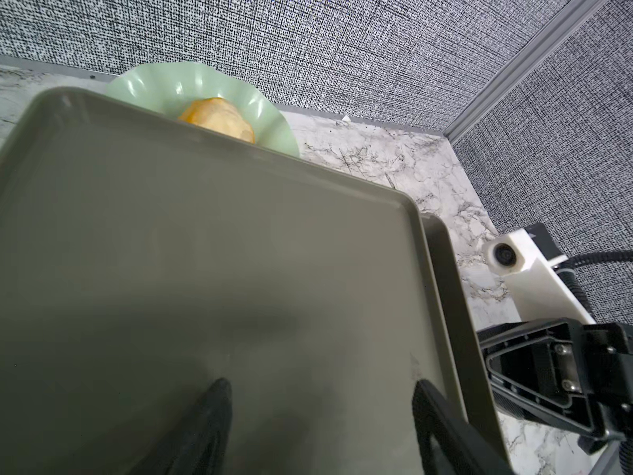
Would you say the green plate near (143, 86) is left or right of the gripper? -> Left
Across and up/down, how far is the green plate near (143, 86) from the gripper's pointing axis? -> 203 mm left; 99 mm up
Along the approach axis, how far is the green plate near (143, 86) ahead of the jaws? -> 294 mm
